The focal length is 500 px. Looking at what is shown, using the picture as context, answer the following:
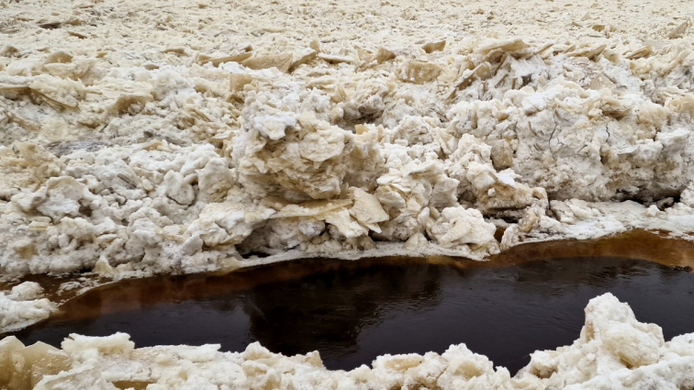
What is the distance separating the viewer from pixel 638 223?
7771 millimetres

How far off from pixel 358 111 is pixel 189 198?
3.49 metres

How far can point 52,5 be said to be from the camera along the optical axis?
16730 millimetres

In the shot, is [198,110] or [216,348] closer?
[216,348]

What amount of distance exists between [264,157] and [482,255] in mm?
3404

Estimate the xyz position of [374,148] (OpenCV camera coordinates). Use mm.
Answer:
(438, -705, 7612)

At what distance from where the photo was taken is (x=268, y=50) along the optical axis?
12.2m

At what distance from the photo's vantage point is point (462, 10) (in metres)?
19.0

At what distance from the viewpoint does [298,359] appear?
14.8 ft

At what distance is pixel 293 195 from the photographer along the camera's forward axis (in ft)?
25.2

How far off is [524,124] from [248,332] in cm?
563

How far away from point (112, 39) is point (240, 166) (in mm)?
7535

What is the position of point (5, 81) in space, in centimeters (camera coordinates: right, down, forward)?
(-551, -187, 929)

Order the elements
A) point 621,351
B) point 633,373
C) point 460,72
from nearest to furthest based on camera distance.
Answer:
1. point 633,373
2. point 621,351
3. point 460,72

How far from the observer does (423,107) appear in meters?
9.85

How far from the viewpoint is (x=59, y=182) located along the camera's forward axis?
743 centimetres

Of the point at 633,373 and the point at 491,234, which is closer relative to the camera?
the point at 633,373

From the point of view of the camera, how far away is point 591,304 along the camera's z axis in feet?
13.8

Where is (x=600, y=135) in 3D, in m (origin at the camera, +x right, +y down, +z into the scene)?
(4.52, -1.07, 8.39)

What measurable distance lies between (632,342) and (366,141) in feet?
15.9

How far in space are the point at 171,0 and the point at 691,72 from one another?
652 inches

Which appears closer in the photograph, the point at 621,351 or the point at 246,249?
the point at 621,351

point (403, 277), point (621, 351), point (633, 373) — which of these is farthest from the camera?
point (403, 277)
